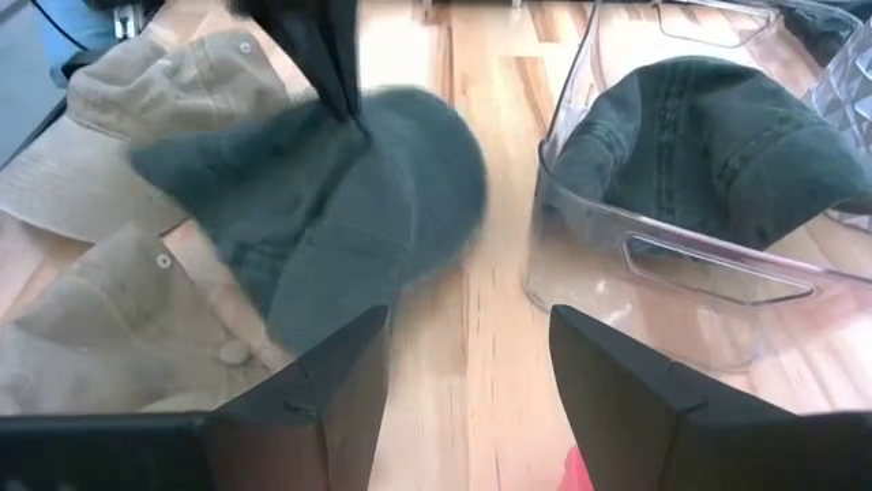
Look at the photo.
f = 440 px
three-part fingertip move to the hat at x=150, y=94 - 0.20 meters left, then 0.05 meters up, then 0.22 meters forward
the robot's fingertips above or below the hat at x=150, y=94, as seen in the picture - below
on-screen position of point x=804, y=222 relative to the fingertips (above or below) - above
